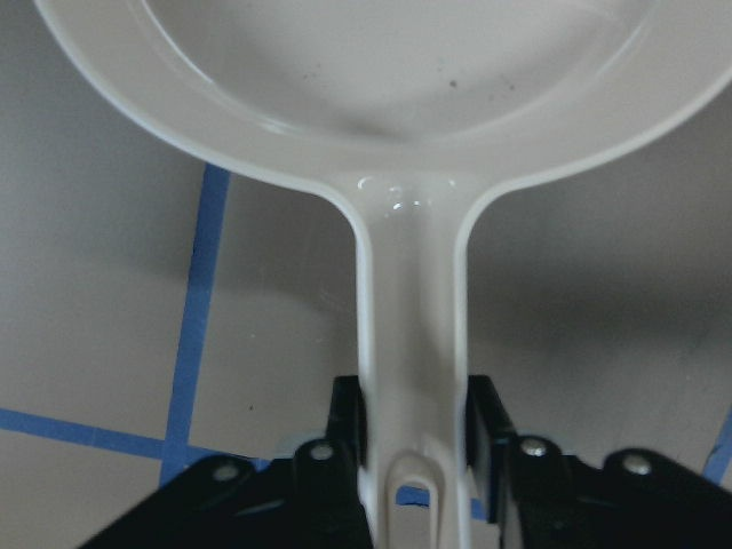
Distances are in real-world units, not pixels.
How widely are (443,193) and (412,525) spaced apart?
0.161 metres

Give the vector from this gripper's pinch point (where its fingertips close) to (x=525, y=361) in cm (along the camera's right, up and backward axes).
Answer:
(5.2, 0.1, -6.5)

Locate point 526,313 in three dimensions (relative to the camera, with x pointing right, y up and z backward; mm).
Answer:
(62, -17, -220)

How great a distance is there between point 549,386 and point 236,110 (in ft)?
0.542

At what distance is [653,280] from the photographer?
218 mm

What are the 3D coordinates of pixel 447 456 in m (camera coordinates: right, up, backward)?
(0.021, -0.053, -0.154)

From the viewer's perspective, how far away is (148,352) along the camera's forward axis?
22.0cm

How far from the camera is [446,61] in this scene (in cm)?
17.6

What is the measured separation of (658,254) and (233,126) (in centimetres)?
17.0

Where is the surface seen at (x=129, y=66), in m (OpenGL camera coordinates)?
(-0.076, 0.064, -0.165)

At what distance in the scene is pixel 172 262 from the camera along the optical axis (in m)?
0.211

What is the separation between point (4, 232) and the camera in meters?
0.207

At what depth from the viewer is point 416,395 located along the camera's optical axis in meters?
0.155

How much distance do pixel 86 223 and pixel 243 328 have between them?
0.238ft

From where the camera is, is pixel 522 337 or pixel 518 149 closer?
pixel 518 149

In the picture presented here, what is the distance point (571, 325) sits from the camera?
22.1 centimetres

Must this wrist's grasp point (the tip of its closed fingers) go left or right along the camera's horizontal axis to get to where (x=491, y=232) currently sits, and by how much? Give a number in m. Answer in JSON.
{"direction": "right", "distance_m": 0.034}

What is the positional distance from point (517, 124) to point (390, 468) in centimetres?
11.8

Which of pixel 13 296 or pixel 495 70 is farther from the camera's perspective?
pixel 13 296

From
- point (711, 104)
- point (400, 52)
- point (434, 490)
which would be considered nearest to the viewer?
point (434, 490)

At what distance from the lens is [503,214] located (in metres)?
0.210

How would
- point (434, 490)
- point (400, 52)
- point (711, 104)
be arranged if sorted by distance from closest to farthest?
point (434, 490) → point (400, 52) → point (711, 104)

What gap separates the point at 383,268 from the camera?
0.157 meters

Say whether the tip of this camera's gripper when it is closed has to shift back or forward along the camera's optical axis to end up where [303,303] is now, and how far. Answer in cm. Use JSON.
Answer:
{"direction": "forward", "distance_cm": 5.7}

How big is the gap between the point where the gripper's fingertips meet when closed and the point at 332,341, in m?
0.068

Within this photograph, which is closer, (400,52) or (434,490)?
(434,490)

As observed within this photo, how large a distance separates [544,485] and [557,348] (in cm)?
13.7
